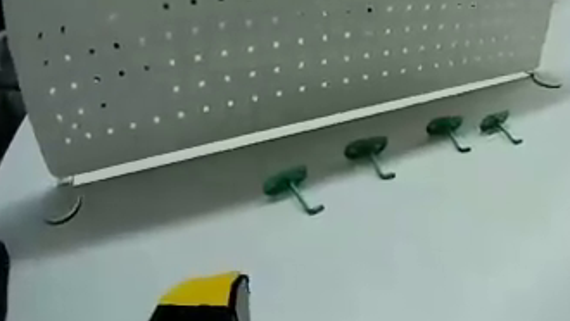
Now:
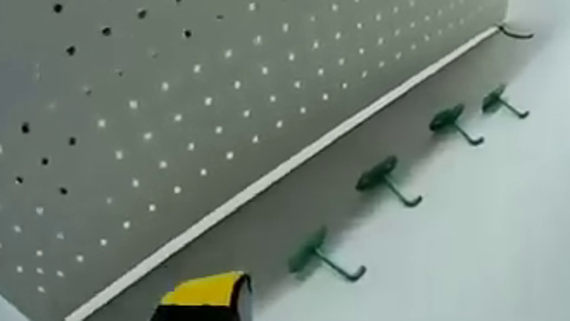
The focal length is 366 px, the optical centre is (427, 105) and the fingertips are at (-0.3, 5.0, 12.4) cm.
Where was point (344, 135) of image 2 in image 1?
[354, 120]
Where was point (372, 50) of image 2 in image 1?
[395, 56]
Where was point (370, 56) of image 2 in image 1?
[393, 59]
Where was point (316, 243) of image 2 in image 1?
[292, 178]
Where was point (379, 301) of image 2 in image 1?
[331, 239]
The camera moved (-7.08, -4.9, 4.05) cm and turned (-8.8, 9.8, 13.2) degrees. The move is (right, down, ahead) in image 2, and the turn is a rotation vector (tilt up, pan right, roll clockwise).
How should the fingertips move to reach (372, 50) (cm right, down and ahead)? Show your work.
In image 1: (395, 56)
Lens distortion: small
With the camera's turn undone = (395, 56) rotated by (8.8, -9.8, -13.2) degrees = (311, 12)
Disparity in x = 311 - 372 = -61 px
Pixels from centre = 311 - 427 = -116 px
Depth = (focal length * move right - pixels from centre * move ahead) / disparity = (366 * (-7.08) - (-116) * 4.05) / (-61) = (-2591.28 - (-469.8)) / (-61) = -2121.48 / (-61) = 34.8 cm
Right of the camera = (x - centre x) * depth / focal length = (372 - 427) * 34.8 / 366 = -5.2 cm
Down from the camera = (y - centre y) * depth / focal length = (50 - 105) * 34.8 / 366 = -5.2 cm
Offset = (right, down, depth) - fingertips = (-5.2, -5.2, 34.8) - (-0.3, 5.0, 12.4) = (-4.9, -10.2, 22.4) cm
Would closing now pinch that exact spot? no
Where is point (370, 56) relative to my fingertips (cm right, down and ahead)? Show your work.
In image 1: (393, 59)
Lens distortion: small
With the camera's turn undone = (393, 59) rotated by (8.8, -9.8, -13.2) degrees = (309, 15)
Disparity in x = 309 - 370 = -61 px
Pixels from centre = 309 - 427 = -118 px
Depth = (focal length * move right - pixels from centre * move ahead) / disparity = (366 * (-7.08) - (-118) * 4.05) / (-61) = (-2591.28 - (-477.9)) / (-61) = -2113.38 / (-61) = 34.6 cm
Right of the camera = (x - centre x) * depth / focal length = (370 - 427) * 34.6 / 366 = -5.4 cm
Down from the camera = (y - centre y) * depth / focal length = (56 - 105) * 34.6 / 366 = -4.6 cm
Offset = (right, down, depth) - fingertips = (-5.4, -4.6, 34.6) - (-0.3, 5.0, 12.4) = (-5.1, -9.6, 22.2) cm
Would closing now pinch that exact spot? no
